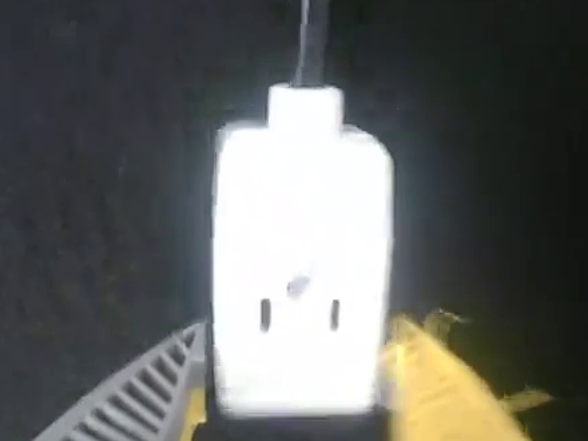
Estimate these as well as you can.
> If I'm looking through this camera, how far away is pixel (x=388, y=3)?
About 10.8 cm from the camera.
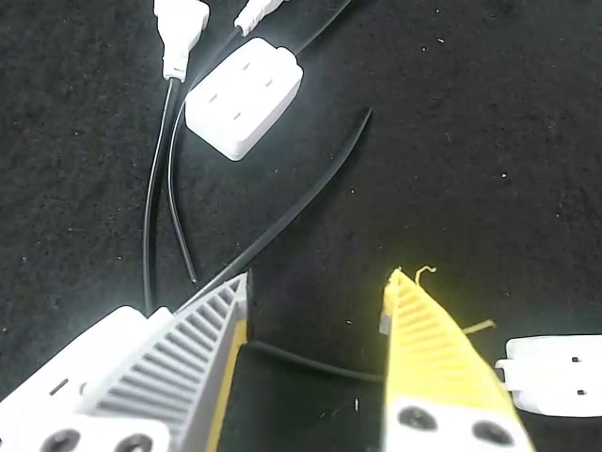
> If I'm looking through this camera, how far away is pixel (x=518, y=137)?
About 21.7 cm from the camera.
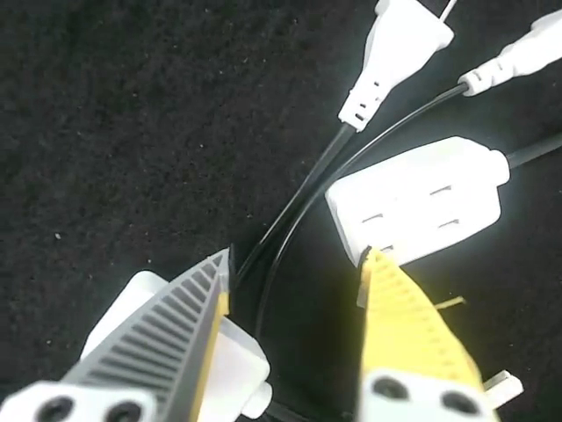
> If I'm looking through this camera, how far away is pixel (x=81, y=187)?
About 12.1 cm from the camera.
